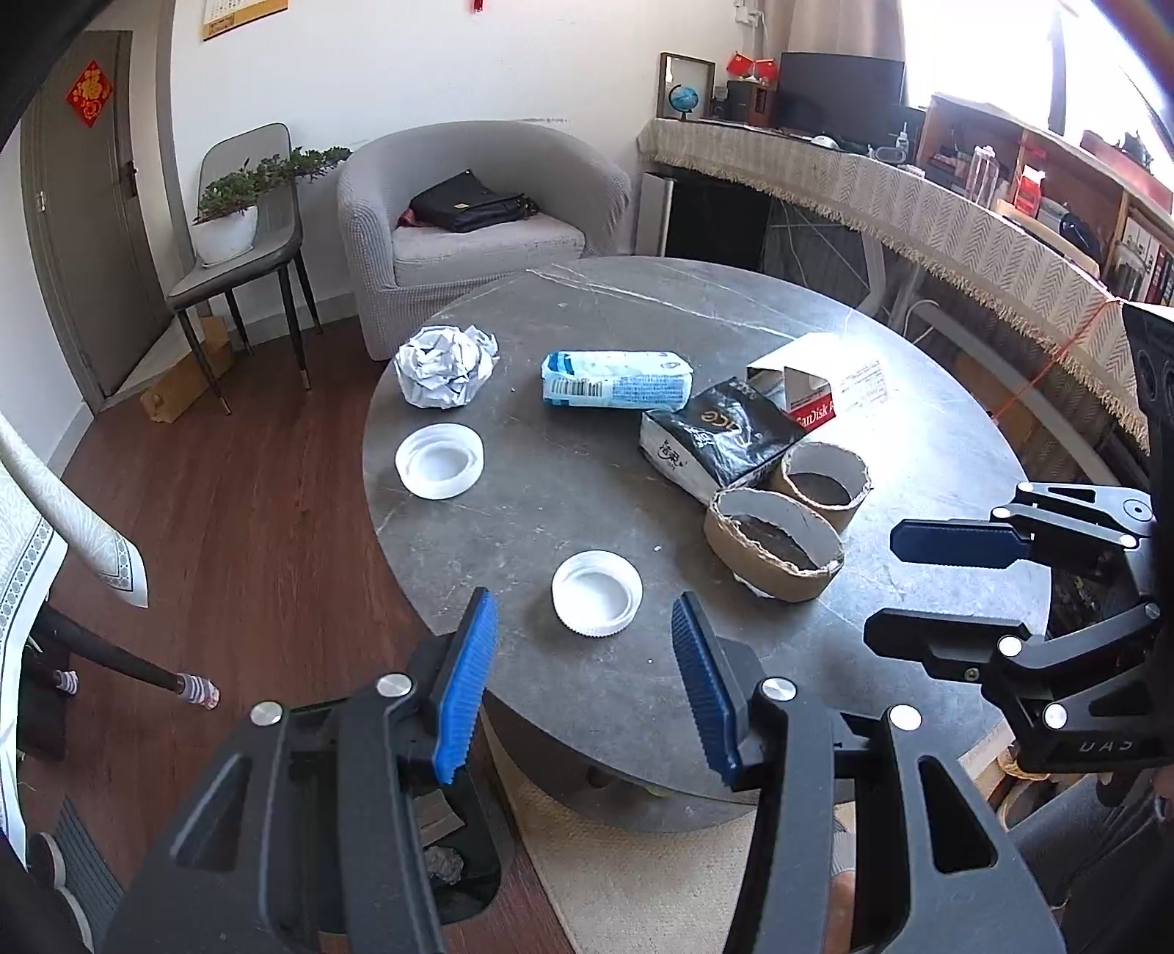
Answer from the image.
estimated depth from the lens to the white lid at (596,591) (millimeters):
164
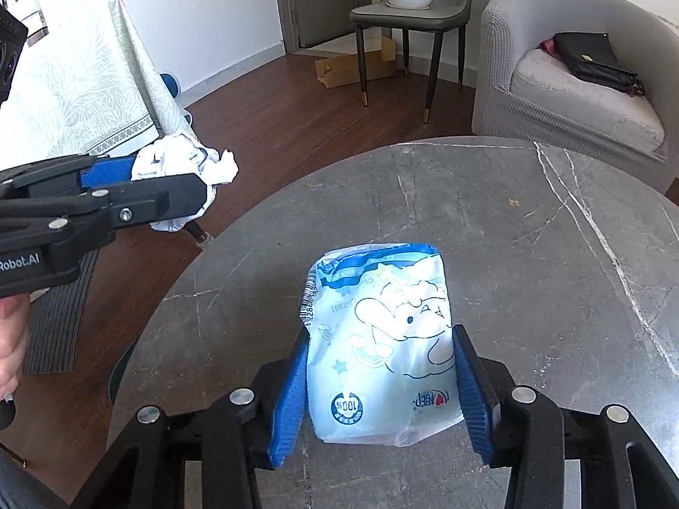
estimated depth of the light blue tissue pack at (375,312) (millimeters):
114
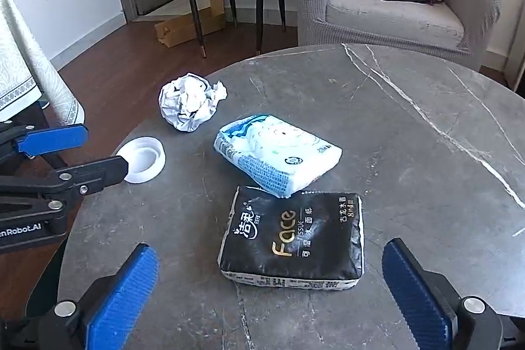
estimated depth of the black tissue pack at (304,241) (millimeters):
154
